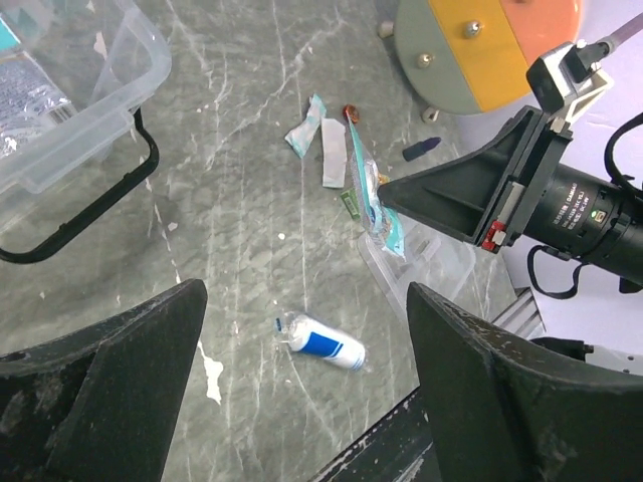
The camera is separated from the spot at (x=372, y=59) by 24 inches.
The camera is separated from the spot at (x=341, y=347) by 15 inches.
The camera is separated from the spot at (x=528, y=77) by 12 inches.
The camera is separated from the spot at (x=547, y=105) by 12 inches.
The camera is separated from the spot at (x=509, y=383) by 3 inches.
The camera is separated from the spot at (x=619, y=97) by 24 inches.
